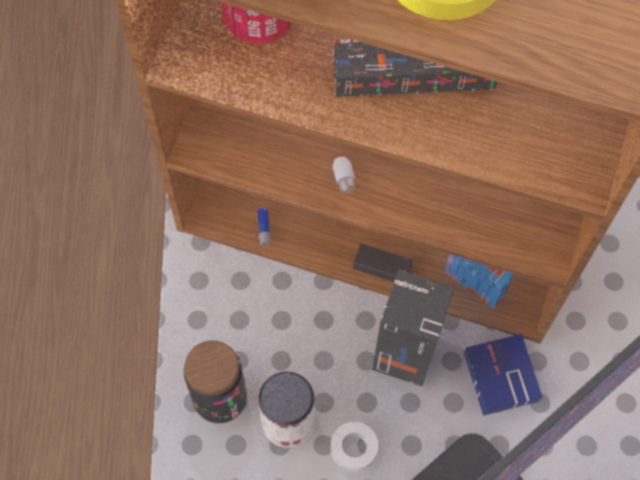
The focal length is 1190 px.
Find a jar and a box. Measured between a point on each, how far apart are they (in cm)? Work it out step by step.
Jar: pixel (215, 381), depth ≈ 137.5 cm
Box: pixel (479, 279), depth ≈ 151.2 cm
Gap in the image plane ≈ 34.4 cm
Depth gap = 151.2 - 137.5 = 13.7 cm
Distance = √(gap in the image plane² + depth gap²) = √(34.4² + 13.7²) = 37.0 cm
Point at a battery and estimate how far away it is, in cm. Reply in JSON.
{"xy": [264, 227], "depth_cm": 158.1}
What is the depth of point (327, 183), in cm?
140.4
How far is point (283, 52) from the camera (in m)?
1.244
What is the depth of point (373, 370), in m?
1.530
